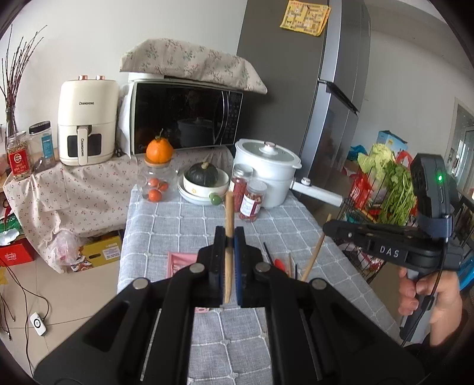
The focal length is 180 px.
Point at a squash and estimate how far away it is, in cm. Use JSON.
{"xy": [201, 174], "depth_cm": 54.8}
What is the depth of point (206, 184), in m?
0.549
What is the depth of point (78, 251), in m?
0.469
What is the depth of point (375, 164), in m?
0.420
